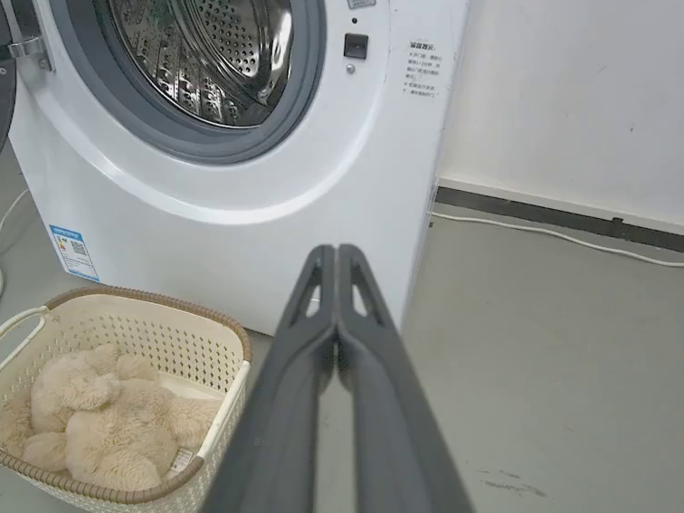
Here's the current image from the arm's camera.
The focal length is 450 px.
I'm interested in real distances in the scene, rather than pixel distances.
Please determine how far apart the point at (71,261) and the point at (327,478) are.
55.9 centimeters

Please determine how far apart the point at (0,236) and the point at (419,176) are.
92.8 centimeters

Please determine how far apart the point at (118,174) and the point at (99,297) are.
17.3 centimeters

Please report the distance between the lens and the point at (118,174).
60.5 centimeters

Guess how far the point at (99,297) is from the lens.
60.3 centimeters

